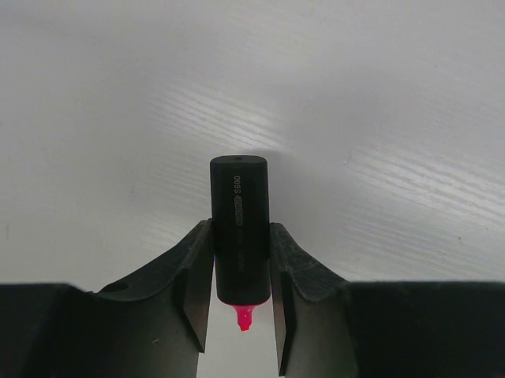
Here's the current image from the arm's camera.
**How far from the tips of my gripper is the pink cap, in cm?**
4.1

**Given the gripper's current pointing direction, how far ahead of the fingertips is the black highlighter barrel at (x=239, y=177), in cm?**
0.6

